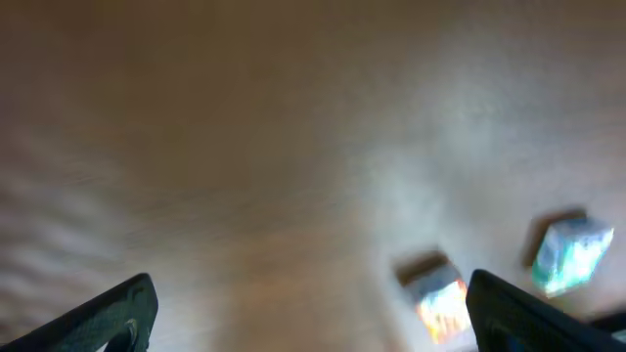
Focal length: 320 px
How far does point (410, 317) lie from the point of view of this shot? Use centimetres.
34.0 cm, roughly.
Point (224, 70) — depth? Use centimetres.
Maybe 16.5 cm.
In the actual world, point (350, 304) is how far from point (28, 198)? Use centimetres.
approx 25.7 cm
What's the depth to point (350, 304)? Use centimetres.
30.3 cm.
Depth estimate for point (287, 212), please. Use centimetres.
22.5 cm from the camera.
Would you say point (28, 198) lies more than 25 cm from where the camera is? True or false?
False.
